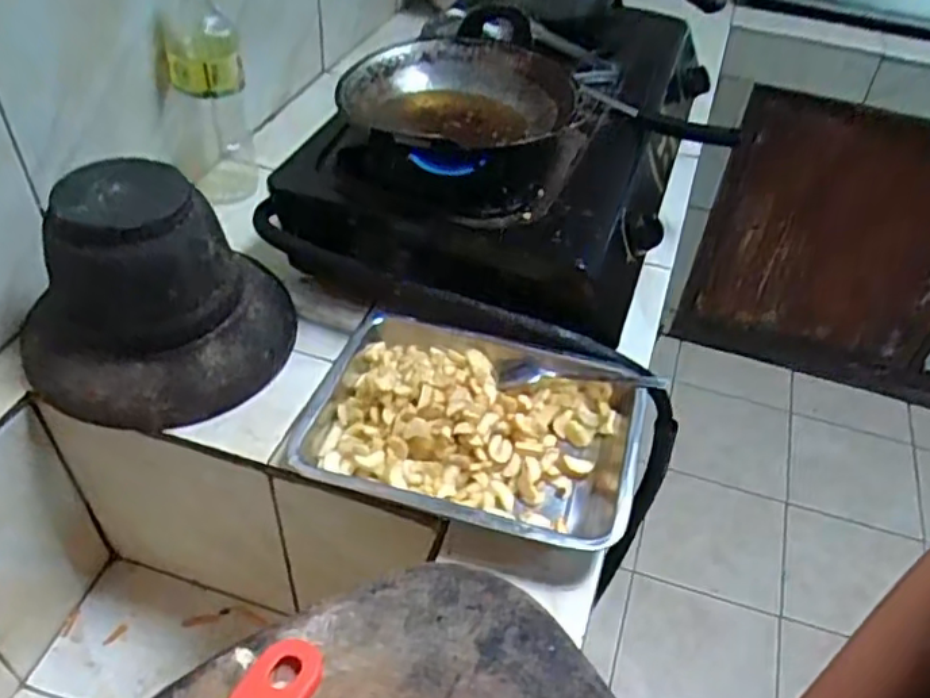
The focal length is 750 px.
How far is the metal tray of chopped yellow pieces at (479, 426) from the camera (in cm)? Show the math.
Edges: (312, 394), (634, 469)
Actual size ≈ 29.7 cm
Apparent size = √((634 - 312)² + (469 - 394)²) = 331 px
Distance from the camera = focal length × actual size / apparent size = 750 × 29.7 / 331 = 67.3 cm
